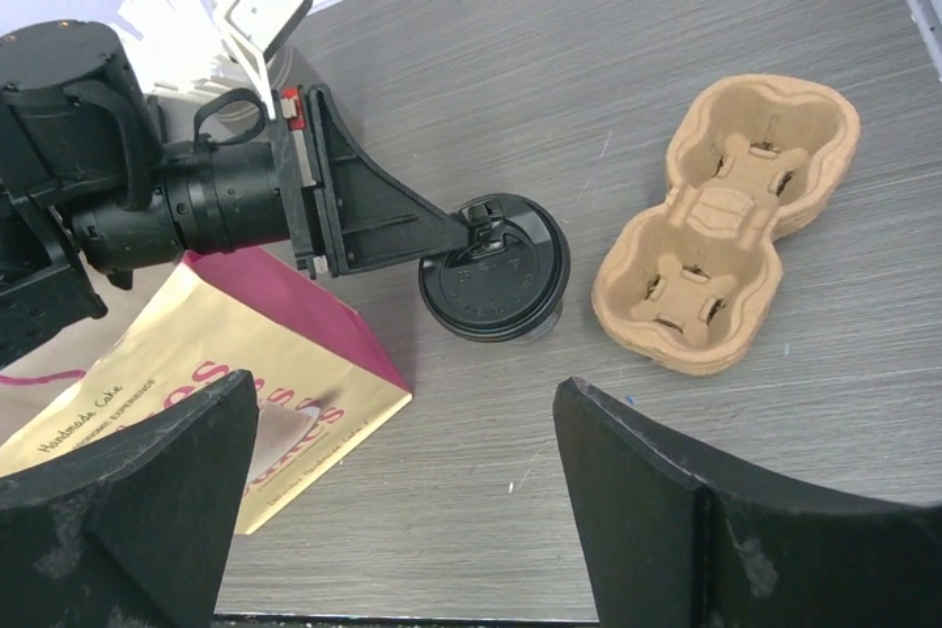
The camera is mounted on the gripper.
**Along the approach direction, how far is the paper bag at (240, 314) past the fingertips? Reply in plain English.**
The gripper's remaining advance to be level with the paper bag at (240, 314) is 127 millimetres.

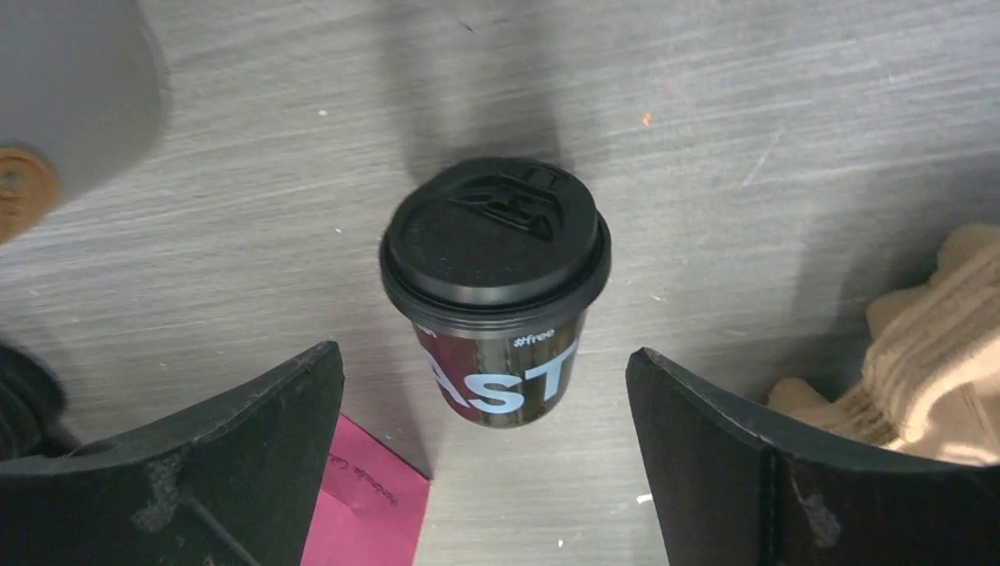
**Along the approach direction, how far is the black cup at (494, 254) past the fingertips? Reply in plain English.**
The gripper's remaining advance to be level with the black cup at (494, 254) is 41 millimetres.

